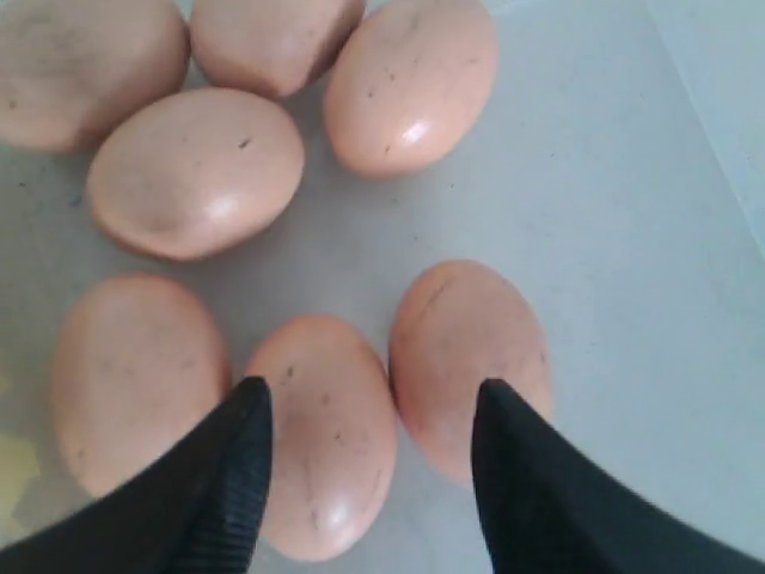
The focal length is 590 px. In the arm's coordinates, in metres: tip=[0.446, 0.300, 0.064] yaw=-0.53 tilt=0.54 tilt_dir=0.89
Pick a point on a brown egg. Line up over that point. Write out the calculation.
Brown egg: pixel (197, 173)
Where the gripper would land: (369, 412)
Gap right in the picture: about -0.043 m
Gap up in the picture: about 0.055 m
Picture right, in the arm's axes = (cos(yaw), sin(yaw)) = (cos(-0.53), sin(-0.53)) = (0.863, -0.506)
Picture up, in the arm's axes = (-sin(yaw), cos(yaw)) = (0.506, 0.863)
Move = gap right * picture right + gap up * picture up = -0.043 * (0.863, -0.506) + 0.055 * (0.506, 0.863) = (-0.009, 0.069) m
New position = tip + move = (0.446, 0.300) + (-0.009, 0.069) = (0.437, 0.369) m
Distance to move = sqrt((-0.009)^2 + 0.069^2) = 0.070 m
Lined up before moving (within 0.02 m)? 0.070 >= 0.02, so no
